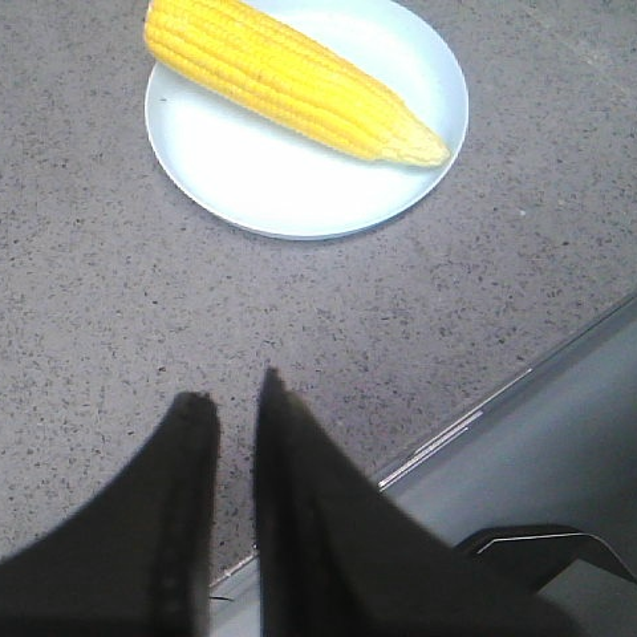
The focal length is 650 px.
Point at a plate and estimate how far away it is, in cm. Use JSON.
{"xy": [272, 182], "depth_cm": 36.6}
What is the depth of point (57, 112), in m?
0.401
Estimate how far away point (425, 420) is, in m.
0.311
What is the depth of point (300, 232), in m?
0.336
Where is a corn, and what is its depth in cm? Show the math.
Pixel: (226, 45)
Opposite edges: (278, 122), (318, 43)
Apparent span = √((318 − 278)² + (122 − 43)²) = 89 px
Physical span ≈ 4.6 cm
Depth = focal length × physical span ÷ apparent span = 650 × 4.6 ÷ 89 = 33.6 cm
